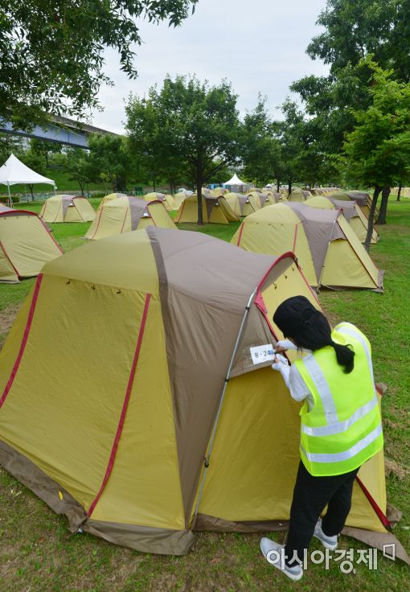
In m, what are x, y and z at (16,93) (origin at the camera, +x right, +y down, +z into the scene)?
(-2.75, -2.95, 5.01)

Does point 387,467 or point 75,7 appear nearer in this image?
point 387,467

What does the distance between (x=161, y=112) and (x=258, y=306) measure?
1519 cm

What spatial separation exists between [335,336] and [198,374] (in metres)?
1.13

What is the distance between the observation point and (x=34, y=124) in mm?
5992

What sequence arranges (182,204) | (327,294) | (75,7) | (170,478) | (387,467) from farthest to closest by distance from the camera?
(182,204) > (327,294) > (75,7) > (387,467) > (170,478)

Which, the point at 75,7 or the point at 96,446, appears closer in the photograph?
the point at 96,446

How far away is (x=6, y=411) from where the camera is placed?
3.51 metres

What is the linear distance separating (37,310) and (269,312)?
92.5 inches

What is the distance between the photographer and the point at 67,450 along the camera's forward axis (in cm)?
308

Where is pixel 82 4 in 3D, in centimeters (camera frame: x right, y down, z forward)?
(-146, -347, 409)

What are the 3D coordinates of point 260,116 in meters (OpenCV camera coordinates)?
(2.70, -8.69, 16.61)

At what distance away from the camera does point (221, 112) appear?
15820 mm

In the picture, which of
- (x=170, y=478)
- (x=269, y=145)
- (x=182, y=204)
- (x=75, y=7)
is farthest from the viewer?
(x=182, y=204)

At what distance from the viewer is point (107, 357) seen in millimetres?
3074

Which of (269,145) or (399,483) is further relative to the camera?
(269,145)

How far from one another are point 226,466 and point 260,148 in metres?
16.2

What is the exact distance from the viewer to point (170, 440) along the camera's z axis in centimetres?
275

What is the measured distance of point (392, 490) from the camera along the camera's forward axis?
305 centimetres

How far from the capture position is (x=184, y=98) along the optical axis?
15.2 meters

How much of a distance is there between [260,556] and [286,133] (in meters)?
21.6

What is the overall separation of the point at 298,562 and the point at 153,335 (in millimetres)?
1950

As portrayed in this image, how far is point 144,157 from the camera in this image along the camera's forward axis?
1647cm
